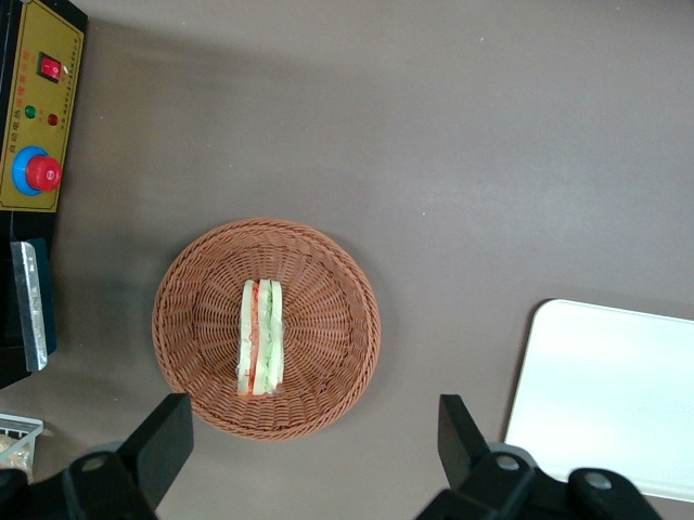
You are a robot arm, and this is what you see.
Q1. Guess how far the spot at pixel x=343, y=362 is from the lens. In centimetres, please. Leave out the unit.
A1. 57.7

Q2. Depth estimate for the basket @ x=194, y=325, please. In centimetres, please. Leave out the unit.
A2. 58.0

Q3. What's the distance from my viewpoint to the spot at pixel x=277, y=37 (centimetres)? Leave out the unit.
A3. 54.1

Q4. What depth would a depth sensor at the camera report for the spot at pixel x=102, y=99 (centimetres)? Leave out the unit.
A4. 55.3

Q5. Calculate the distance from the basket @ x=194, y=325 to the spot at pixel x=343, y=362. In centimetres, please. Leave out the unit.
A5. 21.1

